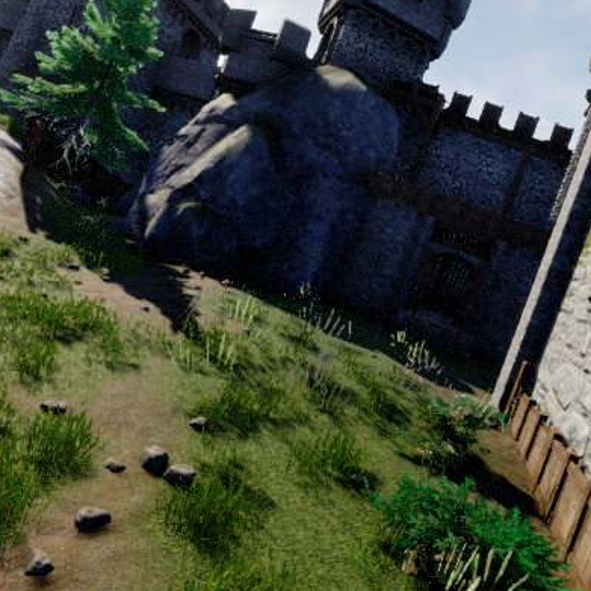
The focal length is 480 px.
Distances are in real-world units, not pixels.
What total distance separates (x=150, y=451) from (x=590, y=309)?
26.4 ft

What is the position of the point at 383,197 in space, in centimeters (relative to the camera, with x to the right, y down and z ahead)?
(376, -421, 1984)

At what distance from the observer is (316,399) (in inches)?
357

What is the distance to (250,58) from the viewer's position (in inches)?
922

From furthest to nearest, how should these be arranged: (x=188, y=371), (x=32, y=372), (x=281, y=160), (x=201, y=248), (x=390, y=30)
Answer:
(x=390, y=30), (x=281, y=160), (x=201, y=248), (x=188, y=371), (x=32, y=372)

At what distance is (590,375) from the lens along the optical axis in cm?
791

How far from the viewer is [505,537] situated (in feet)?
16.8

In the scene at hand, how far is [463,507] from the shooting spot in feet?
18.3

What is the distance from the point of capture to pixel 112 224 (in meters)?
21.7

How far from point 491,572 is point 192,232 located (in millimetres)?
15173

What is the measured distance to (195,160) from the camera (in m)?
20.4

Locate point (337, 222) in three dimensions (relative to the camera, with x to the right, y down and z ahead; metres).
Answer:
(1.82, -3.06, 19.71)

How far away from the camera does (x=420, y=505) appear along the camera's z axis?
19.8 ft

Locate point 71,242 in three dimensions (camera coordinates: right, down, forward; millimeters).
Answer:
(-6281, -1632, 14973)

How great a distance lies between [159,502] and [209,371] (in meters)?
3.90

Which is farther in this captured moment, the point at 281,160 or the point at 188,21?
the point at 188,21

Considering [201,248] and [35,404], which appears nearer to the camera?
[35,404]

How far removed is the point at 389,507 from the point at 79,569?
317cm

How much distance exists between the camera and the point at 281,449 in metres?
7.18

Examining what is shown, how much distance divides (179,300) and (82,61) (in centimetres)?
1425

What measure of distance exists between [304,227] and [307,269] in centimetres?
172

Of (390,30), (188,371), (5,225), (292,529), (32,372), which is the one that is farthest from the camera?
(390,30)
